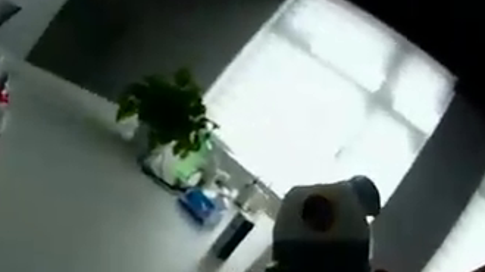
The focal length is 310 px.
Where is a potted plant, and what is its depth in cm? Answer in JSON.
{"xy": [169, 108], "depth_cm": 114.0}
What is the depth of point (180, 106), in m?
1.153
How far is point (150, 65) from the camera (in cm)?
278.2
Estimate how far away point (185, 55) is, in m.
2.746
